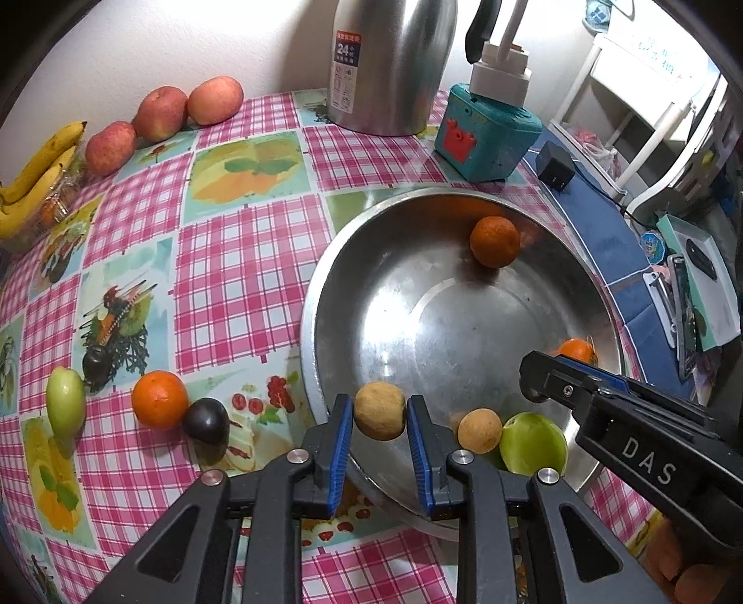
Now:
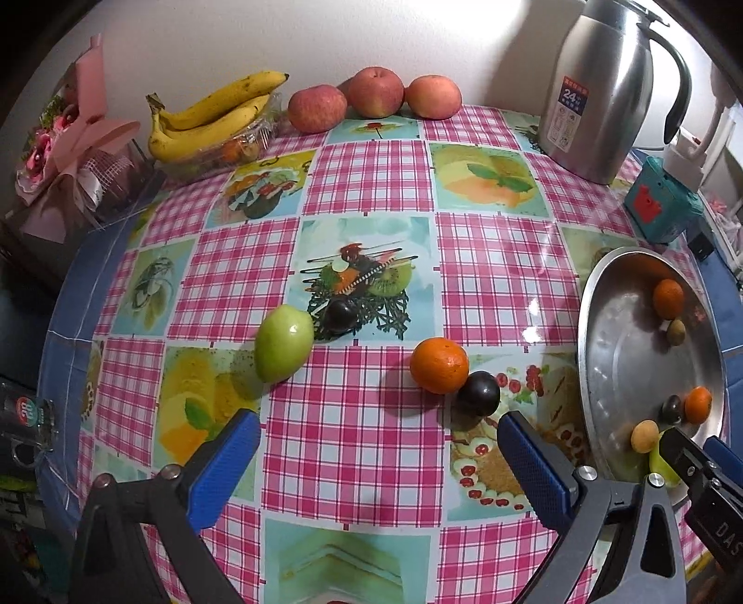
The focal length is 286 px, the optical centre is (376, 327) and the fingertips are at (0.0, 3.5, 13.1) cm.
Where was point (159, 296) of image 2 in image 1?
[10, 375]
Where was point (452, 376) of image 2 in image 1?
[156, 412]
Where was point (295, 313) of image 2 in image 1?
[63, 374]
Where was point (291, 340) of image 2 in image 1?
[62, 399]
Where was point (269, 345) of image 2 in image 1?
[50, 408]
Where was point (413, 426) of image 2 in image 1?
[166, 465]
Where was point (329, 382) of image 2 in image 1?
[105, 431]
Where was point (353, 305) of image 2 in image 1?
[101, 353]
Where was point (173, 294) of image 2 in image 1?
[17, 371]
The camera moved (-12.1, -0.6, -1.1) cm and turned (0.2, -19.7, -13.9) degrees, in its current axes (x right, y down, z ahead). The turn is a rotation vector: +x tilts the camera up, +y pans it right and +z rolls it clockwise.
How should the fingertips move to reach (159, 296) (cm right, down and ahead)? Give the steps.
Match in image 1: (10, 375)
Lens distortion: too large to triangulate
Estimated depth ≈ 24.0 cm
Right of the camera ≈ -23.3 cm
Down from the camera ≈ -3.3 cm
From the fingertips = (right, down, depth) − fingertips = (-23.3, -3.3, 24.0) − (0.0, 3.5, 13.1) = (-23.3, -6.8, 10.9) cm
Would closing now pinch that exact spot? no
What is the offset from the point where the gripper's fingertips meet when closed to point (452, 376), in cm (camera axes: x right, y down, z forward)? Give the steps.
Match in image 1: (156, 412)
Lens distortion: too large to triangulate
Estimated depth ≈ 15.8 cm
Right of the camera ≈ 4.4 cm
Down from the camera ≈ 2.8 cm
From the fingertips = (right, down, depth) − fingertips = (4.4, 2.8, 15.8) − (0.0, 3.5, 13.1) = (4.4, -0.7, 2.7) cm
Would closing now pinch that exact spot? no
